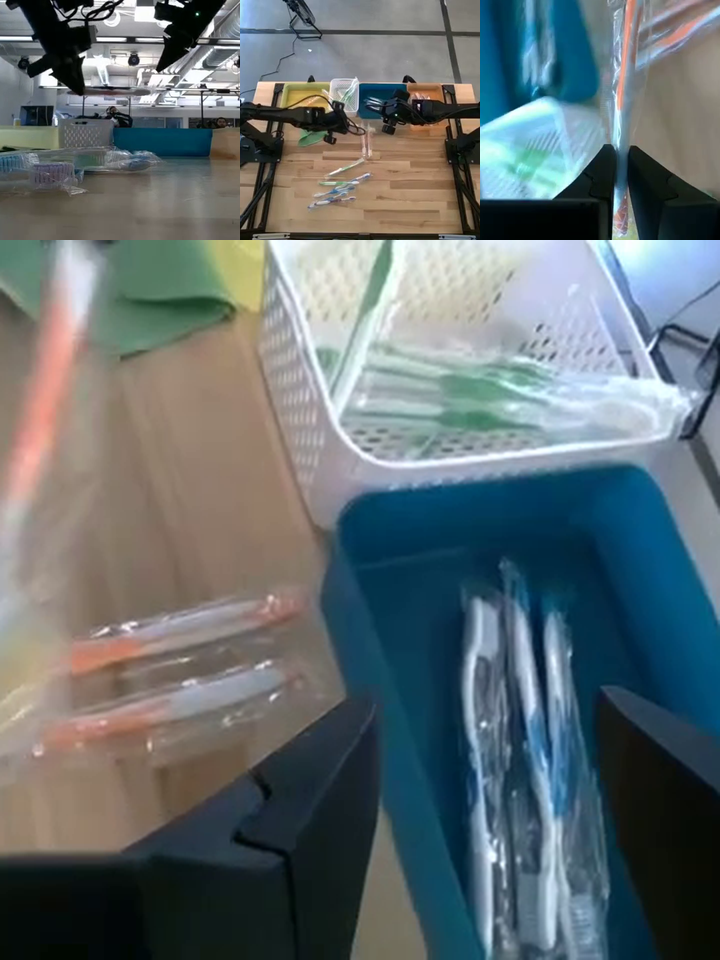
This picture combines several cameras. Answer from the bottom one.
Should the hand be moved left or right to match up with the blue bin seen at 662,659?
right

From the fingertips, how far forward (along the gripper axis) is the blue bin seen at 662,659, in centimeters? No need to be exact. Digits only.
23

